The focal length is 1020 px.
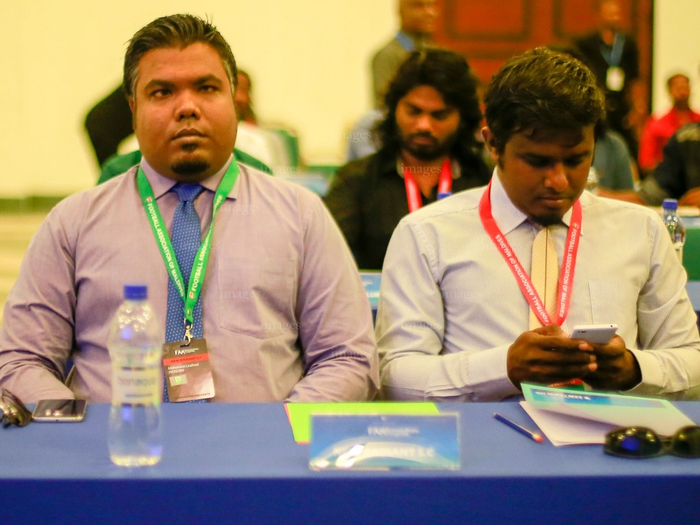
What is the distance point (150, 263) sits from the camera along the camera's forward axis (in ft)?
6.32

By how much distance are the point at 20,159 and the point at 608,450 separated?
33.5 ft

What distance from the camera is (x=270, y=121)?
1003 centimetres

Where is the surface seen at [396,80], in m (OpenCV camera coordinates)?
(0.14, -0.56, 3.12)

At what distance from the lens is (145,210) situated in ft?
6.49

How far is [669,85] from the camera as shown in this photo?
970cm

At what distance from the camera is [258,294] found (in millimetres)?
1968

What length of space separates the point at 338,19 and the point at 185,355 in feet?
29.6

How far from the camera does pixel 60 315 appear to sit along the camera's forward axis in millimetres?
1942

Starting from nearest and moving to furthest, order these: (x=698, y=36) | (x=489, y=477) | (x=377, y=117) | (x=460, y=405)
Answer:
(x=489, y=477), (x=460, y=405), (x=377, y=117), (x=698, y=36)

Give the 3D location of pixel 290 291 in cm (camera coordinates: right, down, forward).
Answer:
(-12, 6, 201)

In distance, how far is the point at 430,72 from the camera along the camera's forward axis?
3049 millimetres

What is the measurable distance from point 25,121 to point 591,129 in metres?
9.72

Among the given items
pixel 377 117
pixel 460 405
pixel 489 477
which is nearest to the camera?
pixel 489 477

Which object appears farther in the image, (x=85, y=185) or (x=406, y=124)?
(x=85, y=185)

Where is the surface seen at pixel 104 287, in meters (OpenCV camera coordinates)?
(-0.46, 0.05, 1.92)

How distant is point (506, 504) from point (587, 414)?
23 cm

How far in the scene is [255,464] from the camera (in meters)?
1.32

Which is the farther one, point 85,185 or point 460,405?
point 85,185

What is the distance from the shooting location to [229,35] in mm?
10448

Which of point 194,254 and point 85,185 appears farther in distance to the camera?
point 85,185

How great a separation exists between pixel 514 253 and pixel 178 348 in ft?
2.18

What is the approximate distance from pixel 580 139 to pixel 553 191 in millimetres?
107
